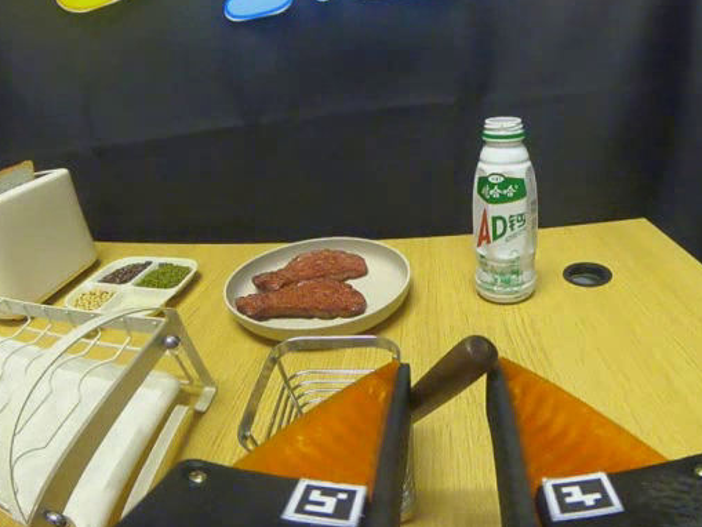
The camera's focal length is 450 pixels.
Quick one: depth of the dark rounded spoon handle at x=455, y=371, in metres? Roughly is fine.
0.12 metres or so.
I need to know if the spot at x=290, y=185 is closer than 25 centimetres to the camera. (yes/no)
No
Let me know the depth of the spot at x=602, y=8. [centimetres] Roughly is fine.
Close to 44 centimetres.
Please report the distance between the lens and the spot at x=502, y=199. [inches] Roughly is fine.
I'd say 14 inches.
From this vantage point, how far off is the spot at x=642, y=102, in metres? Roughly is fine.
It's about 0.49 metres away.
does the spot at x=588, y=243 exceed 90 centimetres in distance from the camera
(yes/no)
No
